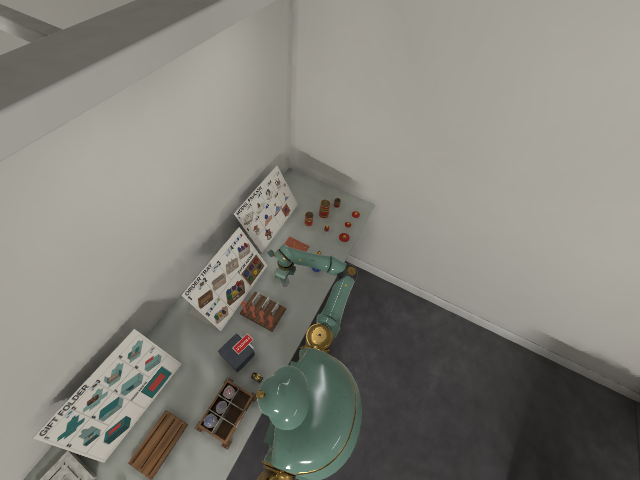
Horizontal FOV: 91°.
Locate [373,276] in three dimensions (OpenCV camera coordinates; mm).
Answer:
(459, 313, 2698)

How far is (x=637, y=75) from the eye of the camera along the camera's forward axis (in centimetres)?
106.5

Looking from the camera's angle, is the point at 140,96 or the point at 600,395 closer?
the point at 140,96

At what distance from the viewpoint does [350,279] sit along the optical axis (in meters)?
1.342

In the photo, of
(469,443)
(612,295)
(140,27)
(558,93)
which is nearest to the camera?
(140,27)

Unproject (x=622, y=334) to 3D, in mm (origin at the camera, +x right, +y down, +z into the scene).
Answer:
(1856, 580, 1931)

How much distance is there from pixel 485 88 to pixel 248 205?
121.6cm

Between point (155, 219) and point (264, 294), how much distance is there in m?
0.674

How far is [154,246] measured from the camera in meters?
1.273

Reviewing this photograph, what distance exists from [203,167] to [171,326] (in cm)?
78.4

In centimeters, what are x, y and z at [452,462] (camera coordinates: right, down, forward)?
(84.3, 141.5, 200.1)

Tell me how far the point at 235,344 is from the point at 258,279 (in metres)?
0.382

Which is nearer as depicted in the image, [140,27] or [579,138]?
[140,27]

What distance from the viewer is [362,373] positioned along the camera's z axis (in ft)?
7.380

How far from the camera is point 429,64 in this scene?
1.334 metres

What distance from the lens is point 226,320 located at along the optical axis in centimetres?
155.2

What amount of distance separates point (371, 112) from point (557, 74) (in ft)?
2.513

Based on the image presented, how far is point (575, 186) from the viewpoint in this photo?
55.98 inches

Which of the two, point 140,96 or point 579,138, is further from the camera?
point 579,138

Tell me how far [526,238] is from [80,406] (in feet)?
7.156

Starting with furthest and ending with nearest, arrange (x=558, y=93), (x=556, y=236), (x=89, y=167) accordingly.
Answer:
(x=556, y=236) > (x=558, y=93) > (x=89, y=167)

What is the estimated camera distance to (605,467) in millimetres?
2065

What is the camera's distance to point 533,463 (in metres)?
2.040
